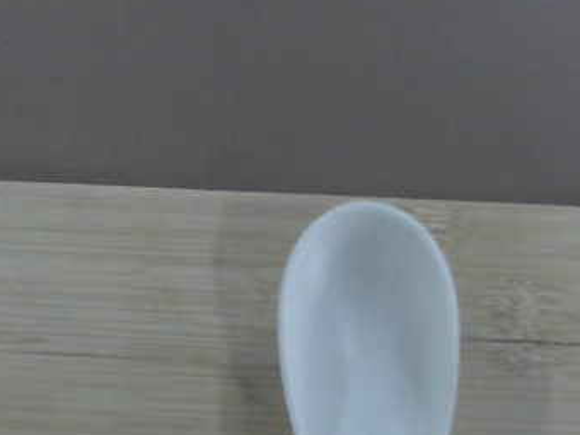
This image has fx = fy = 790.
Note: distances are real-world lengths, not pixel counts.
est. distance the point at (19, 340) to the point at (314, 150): 8.7 cm
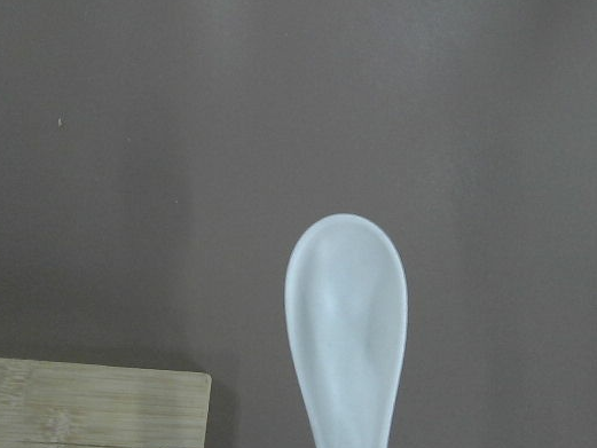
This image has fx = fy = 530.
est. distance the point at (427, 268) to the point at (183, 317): 13.2 cm
